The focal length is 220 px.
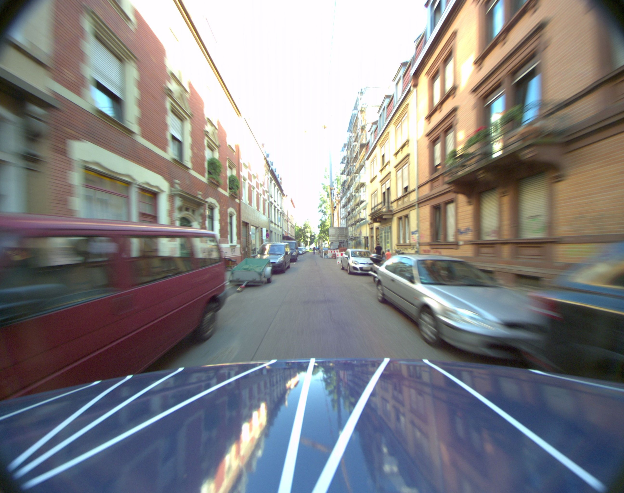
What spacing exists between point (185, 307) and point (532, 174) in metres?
9.03

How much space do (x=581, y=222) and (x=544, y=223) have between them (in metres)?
1.04

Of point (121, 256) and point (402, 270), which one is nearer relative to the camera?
point (121, 256)

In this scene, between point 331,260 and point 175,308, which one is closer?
point 175,308

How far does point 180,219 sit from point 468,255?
1229 cm

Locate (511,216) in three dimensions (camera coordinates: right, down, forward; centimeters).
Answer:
(621, -101, 686)

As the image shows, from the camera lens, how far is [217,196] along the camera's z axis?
1331 cm

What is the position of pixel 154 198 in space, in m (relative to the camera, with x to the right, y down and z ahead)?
(-5.96, -1.91, 8.26)

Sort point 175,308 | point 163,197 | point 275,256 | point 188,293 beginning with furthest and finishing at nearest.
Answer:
1. point 275,256
2. point 163,197
3. point 188,293
4. point 175,308

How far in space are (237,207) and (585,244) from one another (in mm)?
17096

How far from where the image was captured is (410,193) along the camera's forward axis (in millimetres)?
13866

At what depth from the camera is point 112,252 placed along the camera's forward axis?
81.1 inches

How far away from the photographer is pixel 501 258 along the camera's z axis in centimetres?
726

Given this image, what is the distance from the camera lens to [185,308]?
301 centimetres

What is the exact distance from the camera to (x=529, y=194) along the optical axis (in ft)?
21.3

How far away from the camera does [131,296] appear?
3.21 m

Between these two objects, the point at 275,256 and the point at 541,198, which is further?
the point at 275,256

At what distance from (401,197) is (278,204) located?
24604 mm

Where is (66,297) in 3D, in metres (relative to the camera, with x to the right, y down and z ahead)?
(-2.20, 0.43, 1.95)

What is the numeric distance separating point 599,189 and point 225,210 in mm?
15417

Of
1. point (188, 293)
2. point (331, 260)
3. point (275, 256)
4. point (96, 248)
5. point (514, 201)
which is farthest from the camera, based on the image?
point (331, 260)

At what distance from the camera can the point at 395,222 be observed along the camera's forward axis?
54.1 ft

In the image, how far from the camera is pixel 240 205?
1722 centimetres
